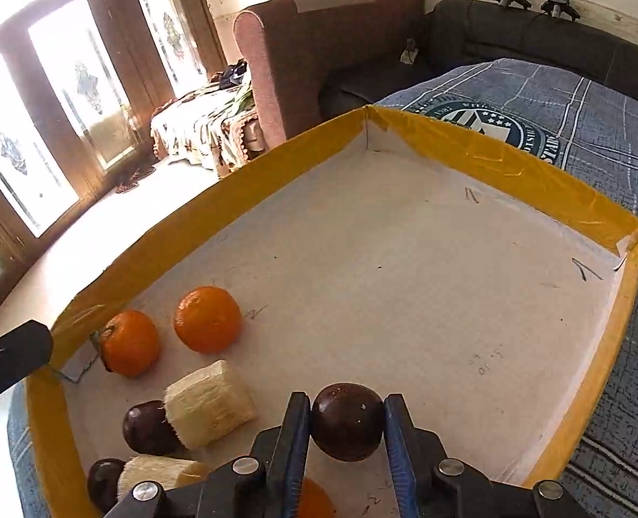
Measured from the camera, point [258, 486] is 6.7 cm away.
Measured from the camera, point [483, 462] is 10.3 cm away.
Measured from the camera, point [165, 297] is 19.7 cm away.
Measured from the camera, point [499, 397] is 12.1 cm away.
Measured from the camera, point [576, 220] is 16.6 cm away.
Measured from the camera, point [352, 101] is 115.8 cm away.
